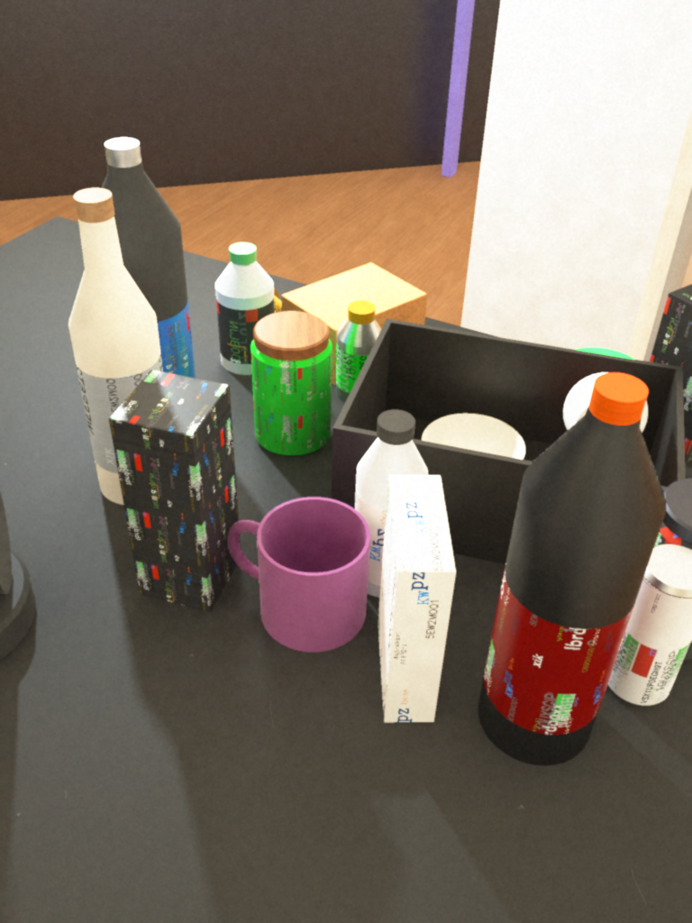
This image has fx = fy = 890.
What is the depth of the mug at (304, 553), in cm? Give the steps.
Actual size: about 12.7 cm
Endpoints: (284, 503), (341, 644)
Size in the image = sqrt((341 - 284)^2 + (644 - 503)^2) = 152 px
Depth = focal length * actual size / size in the image = 890 * 12.7 / 152 = 74.4 cm
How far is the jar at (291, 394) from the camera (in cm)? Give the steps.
Actual size: about 14.9 cm
Endpoints: (291, 311), (291, 455)
Size in the image = 455 - 311 = 144 px
Depth = focal length * actual size / size in the image = 890 * 14.9 / 144 = 92.1 cm
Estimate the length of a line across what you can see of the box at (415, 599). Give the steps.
Actual size: about 19.3 cm
Endpoints: (407, 721), (425, 475)
Size in the image = sqrt((425 - 407)^2 + (721 - 475)^2) = 247 px
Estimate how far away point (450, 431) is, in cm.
93.9
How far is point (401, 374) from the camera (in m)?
0.965
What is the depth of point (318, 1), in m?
3.554
